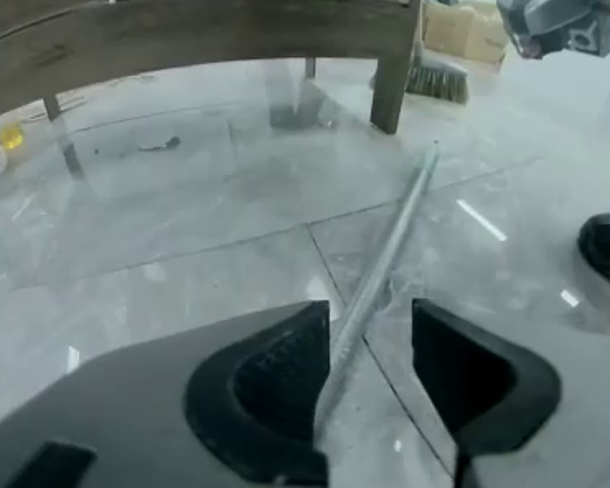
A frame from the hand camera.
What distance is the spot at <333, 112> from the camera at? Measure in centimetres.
45.5
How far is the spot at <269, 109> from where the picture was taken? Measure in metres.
0.469
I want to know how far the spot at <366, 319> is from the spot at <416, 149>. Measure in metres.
0.300
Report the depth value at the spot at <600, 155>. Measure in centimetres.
34.7
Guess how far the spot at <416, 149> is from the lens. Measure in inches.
14.1
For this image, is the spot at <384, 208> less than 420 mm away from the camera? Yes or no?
yes
